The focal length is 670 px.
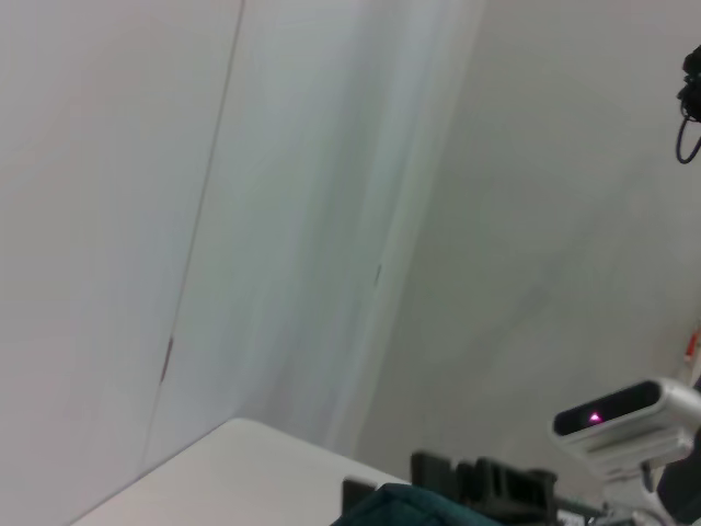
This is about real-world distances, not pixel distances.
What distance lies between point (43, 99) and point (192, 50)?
144 millimetres

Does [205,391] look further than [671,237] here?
No

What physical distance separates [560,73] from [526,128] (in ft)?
0.457

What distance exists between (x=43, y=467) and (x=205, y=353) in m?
0.218

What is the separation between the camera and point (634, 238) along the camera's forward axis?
1543mm

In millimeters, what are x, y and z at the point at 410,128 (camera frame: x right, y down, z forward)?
(116, -241, 1173)

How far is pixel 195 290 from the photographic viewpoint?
0.624m

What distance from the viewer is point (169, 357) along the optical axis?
624mm

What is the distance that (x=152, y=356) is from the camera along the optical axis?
0.594 meters

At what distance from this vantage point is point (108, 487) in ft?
1.978

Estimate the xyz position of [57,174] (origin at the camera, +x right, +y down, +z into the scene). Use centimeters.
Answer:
(-17.4, -5.5, 40.8)

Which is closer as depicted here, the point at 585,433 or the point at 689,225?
the point at 585,433

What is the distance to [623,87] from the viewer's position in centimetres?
151.0

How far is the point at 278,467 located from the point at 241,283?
0.216 metres

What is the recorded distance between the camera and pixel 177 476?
26.79 inches

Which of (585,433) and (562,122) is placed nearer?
(585,433)

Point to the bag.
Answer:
(400,509)

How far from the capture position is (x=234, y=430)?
2.666 ft
